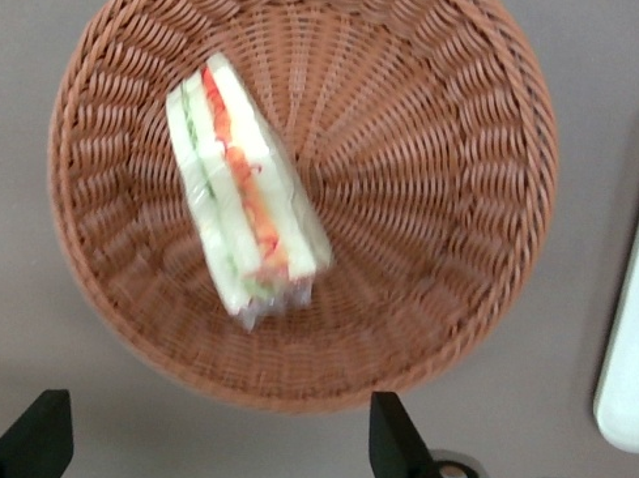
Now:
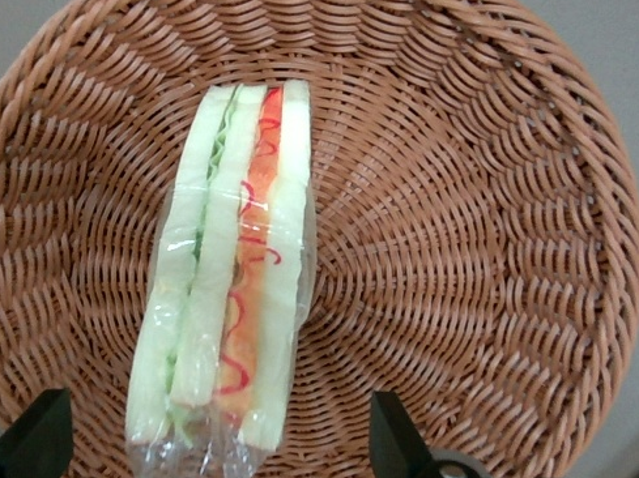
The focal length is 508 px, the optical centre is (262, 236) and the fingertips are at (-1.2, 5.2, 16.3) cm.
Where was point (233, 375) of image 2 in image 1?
[268, 245]
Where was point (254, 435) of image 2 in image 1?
[298, 270]
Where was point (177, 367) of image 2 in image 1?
[235, 260]
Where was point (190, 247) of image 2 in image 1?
[206, 194]
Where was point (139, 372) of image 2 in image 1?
[216, 275]
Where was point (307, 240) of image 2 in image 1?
[271, 147]
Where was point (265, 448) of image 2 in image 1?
[308, 273]
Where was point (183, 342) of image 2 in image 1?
[232, 246]
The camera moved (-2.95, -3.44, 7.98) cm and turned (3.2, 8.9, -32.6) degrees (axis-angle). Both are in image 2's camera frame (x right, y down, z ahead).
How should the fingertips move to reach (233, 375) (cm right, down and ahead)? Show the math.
Same point in image 1: (268, 245)
Lens distortion: small
With the camera's turn undone = (268, 245) rotated by (-3.2, -8.9, 32.6) degrees = (179, 252)
Disparity in y = 252 - 375 = -123 px
Pixels from centre = 252 - 236 = 16 px
Depth = (focal length * move down - pixels from centre * move ahead) / disparity = (508 * (-3.44) - 16 * 7.98) / (-123) = (-1747.52 - 127.68) / (-123) = -1875.2 / (-123) = 15.2 cm
Right of the camera = (x - centre x) * depth / focal length = (233 - 262) * 15.2 / 508 = -0.9 cm
Down from the camera = (y - centre y) * depth / focal length = (375 - 236) * 15.2 / 508 = 4.2 cm
From the fingertips = (right, down, depth) - fingertips = (-0.9, 4.2, 15.2) - (-1.2, 5.2, 16.3) = (0.3, -1.0, -1.1) cm
Would the fingertips close on that exact spot? maybe
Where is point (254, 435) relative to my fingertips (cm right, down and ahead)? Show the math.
Same point in image 1: (298, 270)
Lens distortion: small
With the camera's turn undone = (298, 270) rotated by (-3.2, -8.9, 32.6) degrees = (191, 290)
Disparity in y = 290 - 435 = -145 px
Pixels from centre = 290 - 236 = 54 px
Depth = (focal length * move down - pixels from centre * move ahead) / disparity = (508 * (-3.44) - 54 * 7.98) / (-145) = (-1747.52 - 430.92) / (-145) = -2178.44 / (-145) = 15.0 cm
Right of the camera = (x - centre x) * depth / focal length = (254 - 262) * 15.0 / 508 = -0.2 cm
Down from the camera = (y - centre y) * depth / focal length = (435 - 236) * 15.0 / 508 = 5.9 cm
From the fingertips = (right, down, depth) - fingertips = (-0.2, 5.9, 15.0) - (-1.2, 5.2, 16.3) = (1.0, 0.7, -1.3) cm
Would the fingertips close on that exact spot? yes
